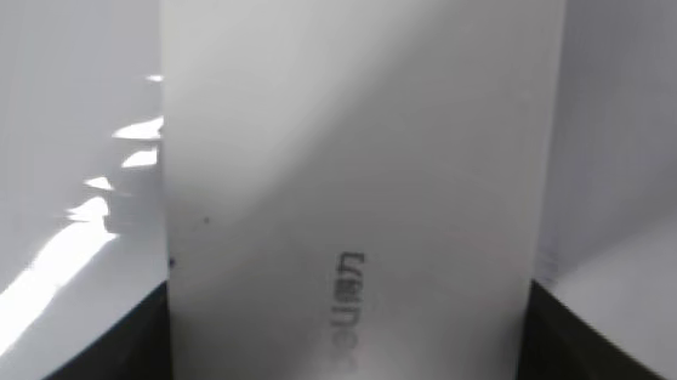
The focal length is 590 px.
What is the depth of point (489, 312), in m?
0.106
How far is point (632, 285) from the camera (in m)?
0.147
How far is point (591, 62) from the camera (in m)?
0.131
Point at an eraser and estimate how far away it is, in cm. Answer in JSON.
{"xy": [357, 164], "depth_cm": 10.0}
